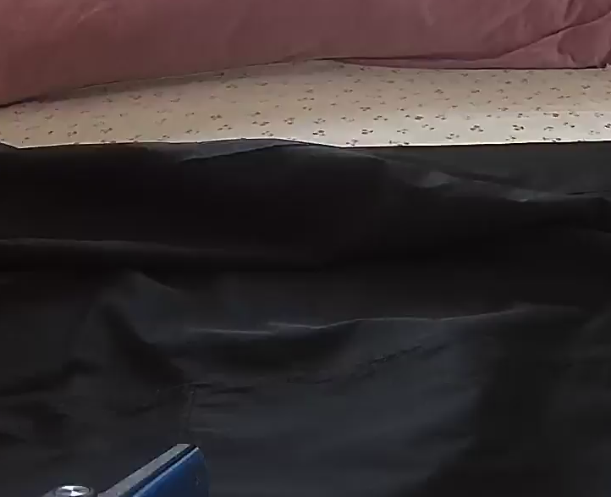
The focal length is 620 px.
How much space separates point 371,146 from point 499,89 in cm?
26.9

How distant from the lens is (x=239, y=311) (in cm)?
34.0

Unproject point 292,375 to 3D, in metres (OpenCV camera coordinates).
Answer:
(-0.007, 0.058, 0.289)

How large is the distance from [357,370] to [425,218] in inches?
4.92

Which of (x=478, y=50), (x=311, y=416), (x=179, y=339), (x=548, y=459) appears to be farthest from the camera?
(x=478, y=50)

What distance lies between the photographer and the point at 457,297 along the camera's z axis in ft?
1.111

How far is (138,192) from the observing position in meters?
0.414

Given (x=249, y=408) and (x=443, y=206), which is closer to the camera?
(x=249, y=408)

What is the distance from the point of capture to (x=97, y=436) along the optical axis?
0.871ft

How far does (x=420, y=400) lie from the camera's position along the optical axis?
251 mm

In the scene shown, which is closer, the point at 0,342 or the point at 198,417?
the point at 198,417

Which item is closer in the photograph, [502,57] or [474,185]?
[474,185]

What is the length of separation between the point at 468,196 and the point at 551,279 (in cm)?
7.2

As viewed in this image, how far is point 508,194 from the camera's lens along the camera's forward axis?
1.225 ft

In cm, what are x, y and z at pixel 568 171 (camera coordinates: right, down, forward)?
(21.9, -6.8, 49.7)

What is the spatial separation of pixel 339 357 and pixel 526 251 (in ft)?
0.468

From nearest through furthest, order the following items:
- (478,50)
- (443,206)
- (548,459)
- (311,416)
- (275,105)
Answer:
(548,459) < (311,416) < (443,206) < (275,105) < (478,50)

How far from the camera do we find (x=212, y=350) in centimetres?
30.7

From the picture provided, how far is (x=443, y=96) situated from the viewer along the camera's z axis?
27.51 inches

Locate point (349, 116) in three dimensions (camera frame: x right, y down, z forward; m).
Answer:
(0.042, -0.132, 0.623)

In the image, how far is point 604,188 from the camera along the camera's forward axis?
465 mm

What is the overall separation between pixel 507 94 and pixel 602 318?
0.458 metres

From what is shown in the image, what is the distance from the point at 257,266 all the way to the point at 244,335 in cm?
6.9
